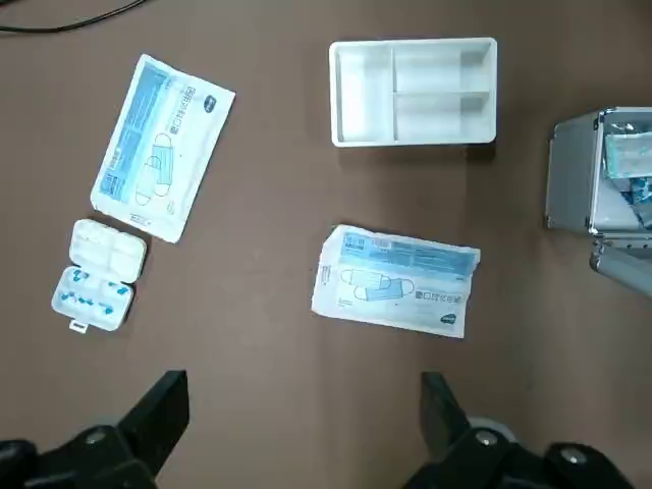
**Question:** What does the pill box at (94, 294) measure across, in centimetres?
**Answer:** About 11.0 centimetres across.

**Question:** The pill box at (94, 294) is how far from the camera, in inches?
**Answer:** Somewhere near 24.2 inches.

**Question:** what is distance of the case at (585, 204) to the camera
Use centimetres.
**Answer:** I'd estimate 50.7 centimetres.

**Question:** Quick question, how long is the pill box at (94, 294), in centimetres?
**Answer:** Best guess, 17.4 centimetres.

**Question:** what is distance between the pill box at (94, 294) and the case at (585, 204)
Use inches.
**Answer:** roughly 28.3 inches

